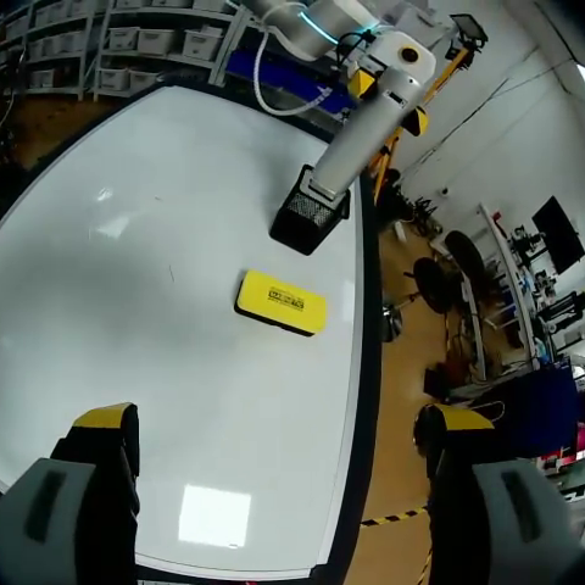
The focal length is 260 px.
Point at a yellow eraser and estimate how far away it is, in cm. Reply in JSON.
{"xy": [267, 299], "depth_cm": 29.6}
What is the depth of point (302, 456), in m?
0.257
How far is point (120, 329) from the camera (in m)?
0.235
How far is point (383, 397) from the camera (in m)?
1.309
